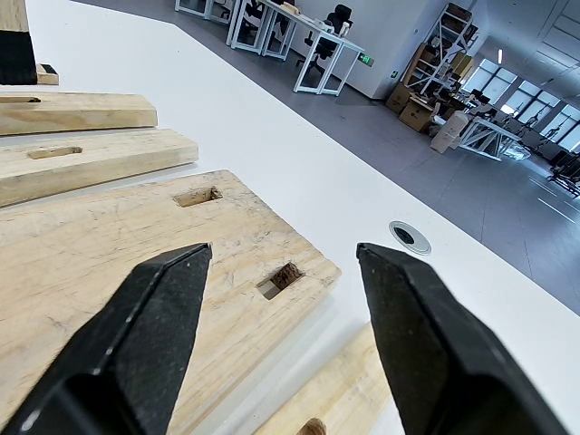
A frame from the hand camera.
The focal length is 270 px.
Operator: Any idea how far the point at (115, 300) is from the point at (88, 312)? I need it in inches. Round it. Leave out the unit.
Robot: 3
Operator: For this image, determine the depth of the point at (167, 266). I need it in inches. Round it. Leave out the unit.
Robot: 3
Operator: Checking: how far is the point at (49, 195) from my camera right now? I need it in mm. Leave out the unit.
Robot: 187
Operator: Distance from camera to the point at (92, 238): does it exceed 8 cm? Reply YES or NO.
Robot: YES.
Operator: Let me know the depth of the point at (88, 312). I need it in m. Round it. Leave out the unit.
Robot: 0.12
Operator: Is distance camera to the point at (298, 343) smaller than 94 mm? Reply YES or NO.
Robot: NO.
